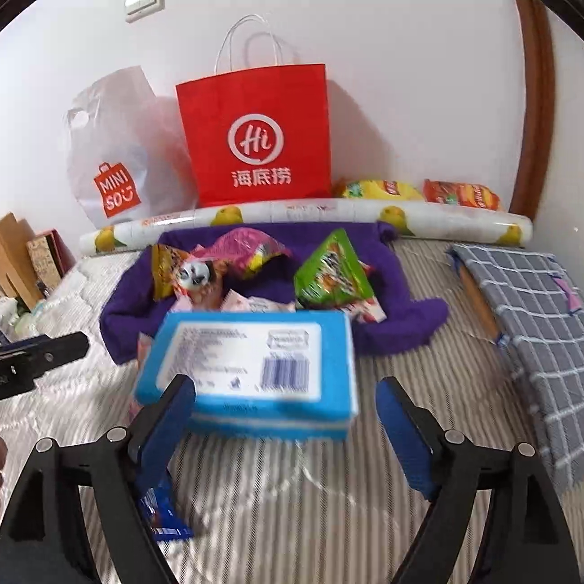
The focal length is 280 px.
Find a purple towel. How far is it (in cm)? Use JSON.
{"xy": [397, 310], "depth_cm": 24.6}
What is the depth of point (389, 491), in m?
0.156
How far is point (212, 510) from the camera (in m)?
0.155
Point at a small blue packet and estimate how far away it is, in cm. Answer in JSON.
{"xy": [161, 512], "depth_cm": 13.9}
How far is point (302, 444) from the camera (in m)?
0.193
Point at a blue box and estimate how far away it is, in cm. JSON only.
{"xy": [254, 360], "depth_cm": 18.5}
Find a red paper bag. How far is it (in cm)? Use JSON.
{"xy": [258, 135], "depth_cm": 35.7}
